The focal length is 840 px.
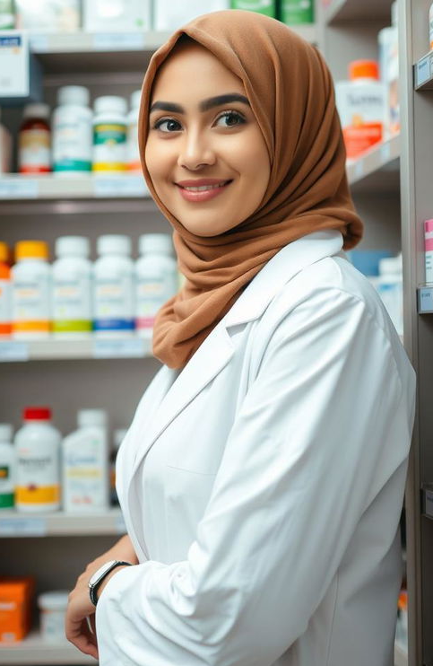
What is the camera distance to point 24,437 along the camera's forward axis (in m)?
2.39

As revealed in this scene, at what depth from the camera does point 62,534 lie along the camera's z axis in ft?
7.98

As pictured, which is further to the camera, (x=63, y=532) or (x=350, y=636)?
(x=63, y=532)

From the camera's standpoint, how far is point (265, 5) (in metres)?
2.45

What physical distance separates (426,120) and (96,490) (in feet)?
4.71

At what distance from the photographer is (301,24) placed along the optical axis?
2478 mm

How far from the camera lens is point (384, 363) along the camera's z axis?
104cm

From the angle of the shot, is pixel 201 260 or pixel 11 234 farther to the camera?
pixel 11 234

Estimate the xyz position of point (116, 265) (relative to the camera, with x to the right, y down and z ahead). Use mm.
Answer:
(-283, -191, 2370)

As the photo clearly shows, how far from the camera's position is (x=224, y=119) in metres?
1.19

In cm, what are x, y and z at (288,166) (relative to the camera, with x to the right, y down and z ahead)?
(10, -24, 122)

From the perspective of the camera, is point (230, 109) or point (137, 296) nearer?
point (230, 109)

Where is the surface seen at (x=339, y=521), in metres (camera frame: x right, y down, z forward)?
(0.15, 0.23, 1.01)

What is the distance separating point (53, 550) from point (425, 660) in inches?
61.4

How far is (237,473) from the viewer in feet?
3.22

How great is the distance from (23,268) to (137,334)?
370 millimetres

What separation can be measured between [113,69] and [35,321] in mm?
892

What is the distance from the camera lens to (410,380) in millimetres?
1137

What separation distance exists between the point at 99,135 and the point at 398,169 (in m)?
0.96

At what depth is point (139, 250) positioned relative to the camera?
2.72 m

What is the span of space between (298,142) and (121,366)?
1613 mm
